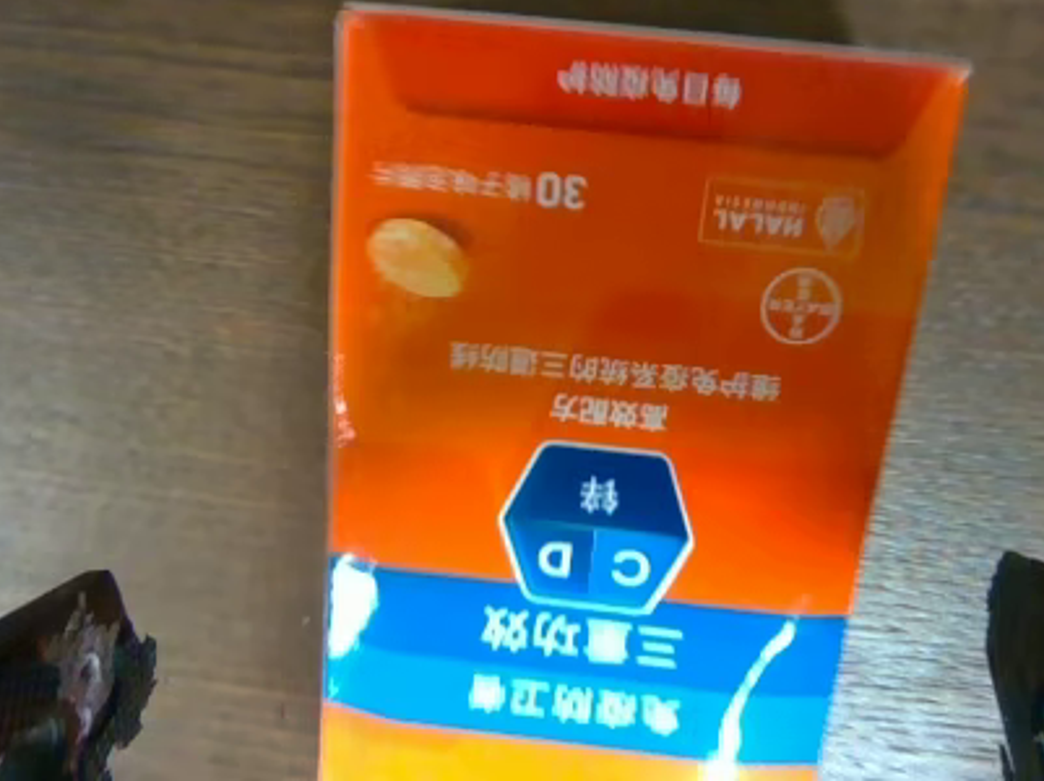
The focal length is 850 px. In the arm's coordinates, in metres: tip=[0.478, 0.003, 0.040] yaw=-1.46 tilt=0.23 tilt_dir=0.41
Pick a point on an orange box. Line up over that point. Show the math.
Orange box: at (639, 199)
Spot straight below the gripper: (528, 574)
Gap right in the picture ~ 0.012 m
Gap up in the picture ~ 0.046 m
Picture right, in the arm's axes = (cos(yaw), sin(yaw)) = (cos(-1.46), sin(-1.46)) = (0.111, -0.994)
Picture up, in the arm's axes = (-sin(yaw), cos(yaw)) = (0.994, 0.111)
Move = gap right * picture right + gap up * picture up = 0.012 * (0.111, -0.994) + 0.046 * (0.994, 0.111) = (0.047, -0.007) m
New position = tip + move = (0.478, 0.003) + (0.047, -0.007) = (0.525, -0.004) m
Length of the move = sqrt(0.047**2 + (-0.007)**2) = 0.048 m
Lined up before moving (within 0.02 m)? 0.048 >= 0.02, so no
